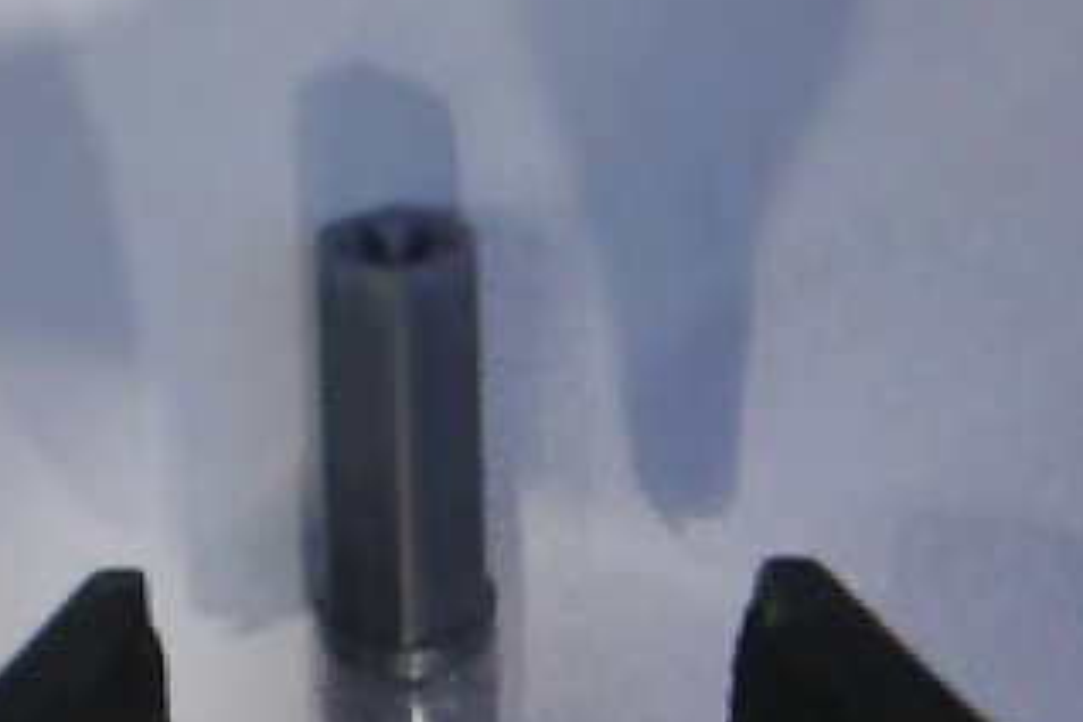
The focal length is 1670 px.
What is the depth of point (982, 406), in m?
0.13
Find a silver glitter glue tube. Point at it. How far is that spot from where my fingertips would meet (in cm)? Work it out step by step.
Where the fingertips would meet: at (440, 615), depth ≈ 12.1 cm
Silver glitter glue tube: at (400, 597), depth ≈ 12.2 cm
Ahead = object depth − fingertip depth = 12.2 − 12.1 = 0.1 cm
Right of the fingertips ≈ -0.3 cm
Down from the fingertips ≈ -0.1 cm
Distance = √(ahead² + right² + down²) = √(0.1² + (-0.3)² + (-0.1)²) = 0.3 cm
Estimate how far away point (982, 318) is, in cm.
12.5
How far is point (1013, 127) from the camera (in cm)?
12.0
